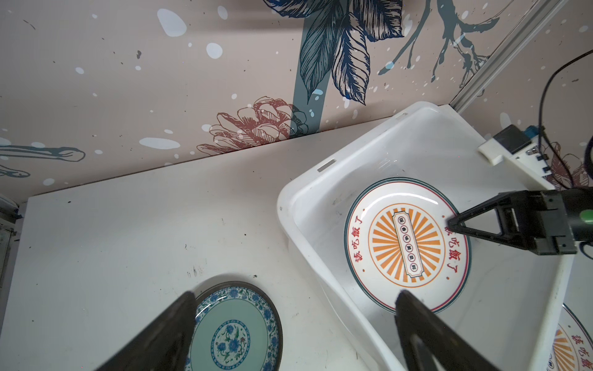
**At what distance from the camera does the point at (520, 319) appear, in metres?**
0.262 metres

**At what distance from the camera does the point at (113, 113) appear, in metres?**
0.330 metres

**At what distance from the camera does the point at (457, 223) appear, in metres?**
0.299 metres

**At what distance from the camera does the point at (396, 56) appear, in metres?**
0.495 metres

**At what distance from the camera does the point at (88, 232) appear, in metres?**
0.347 metres

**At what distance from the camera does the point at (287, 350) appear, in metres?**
0.308 metres

